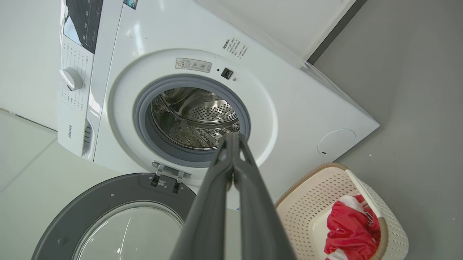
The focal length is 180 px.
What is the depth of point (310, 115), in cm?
47.8
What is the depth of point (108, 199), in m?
0.50
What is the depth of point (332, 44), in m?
0.89
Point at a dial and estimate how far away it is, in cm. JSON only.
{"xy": [71, 78], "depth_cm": 41.5}
